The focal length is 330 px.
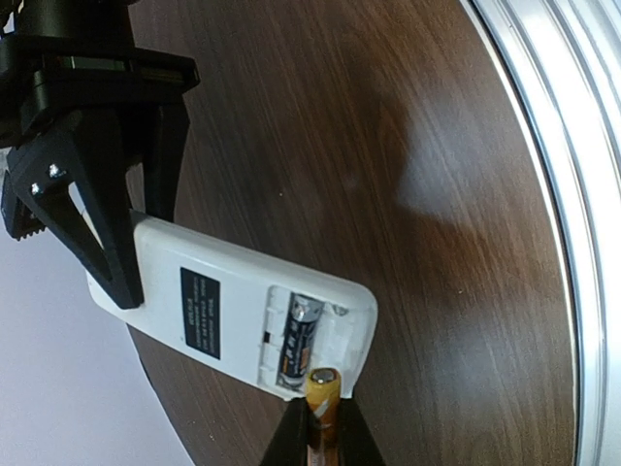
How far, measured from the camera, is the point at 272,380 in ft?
0.377

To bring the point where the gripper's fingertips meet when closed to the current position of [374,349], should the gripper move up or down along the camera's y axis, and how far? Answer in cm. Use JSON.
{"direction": "down", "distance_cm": 3.5}

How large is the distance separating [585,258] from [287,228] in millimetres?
231

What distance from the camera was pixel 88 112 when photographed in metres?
0.078

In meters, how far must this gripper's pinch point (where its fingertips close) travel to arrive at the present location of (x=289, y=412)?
0.016

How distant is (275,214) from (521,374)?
0.790 feet

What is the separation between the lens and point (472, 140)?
0.606 feet

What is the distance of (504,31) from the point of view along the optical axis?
153 millimetres

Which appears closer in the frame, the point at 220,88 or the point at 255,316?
the point at 255,316

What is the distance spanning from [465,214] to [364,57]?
132 millimetres

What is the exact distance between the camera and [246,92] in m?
0.276

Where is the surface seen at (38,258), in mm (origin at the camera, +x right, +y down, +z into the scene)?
(-548, 31, 476)

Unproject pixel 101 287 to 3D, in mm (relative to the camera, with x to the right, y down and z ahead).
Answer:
(-100, 21, 126)

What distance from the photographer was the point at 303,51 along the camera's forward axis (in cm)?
23.6

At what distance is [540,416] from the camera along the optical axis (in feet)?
0.614

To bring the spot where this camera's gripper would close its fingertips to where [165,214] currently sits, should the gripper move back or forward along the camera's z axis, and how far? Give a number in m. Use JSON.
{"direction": "forward", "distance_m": 0.033}

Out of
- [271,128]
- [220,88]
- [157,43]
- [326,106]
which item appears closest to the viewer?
[326,106]

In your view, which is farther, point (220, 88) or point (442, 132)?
point (220, 88)

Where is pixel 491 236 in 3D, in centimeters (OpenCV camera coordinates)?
(11.1, -0.4, 19.1)

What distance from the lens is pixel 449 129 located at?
191 mm

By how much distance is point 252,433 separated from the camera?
400 millimetres

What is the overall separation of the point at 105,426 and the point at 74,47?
0.700m

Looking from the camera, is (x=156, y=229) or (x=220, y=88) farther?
(x=220, y=88)

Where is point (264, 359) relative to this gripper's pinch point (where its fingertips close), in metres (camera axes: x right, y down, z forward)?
(-0.021, -0.010, 0.019)

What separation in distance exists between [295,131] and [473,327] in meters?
0.204

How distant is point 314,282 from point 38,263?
663 millimetres

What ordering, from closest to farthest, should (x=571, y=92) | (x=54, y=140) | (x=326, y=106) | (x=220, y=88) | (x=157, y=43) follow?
(x=54, y=140) < (x=571, y=92) < (x=326, y=106) < (x=220, y=88) < (x=157, y=43)
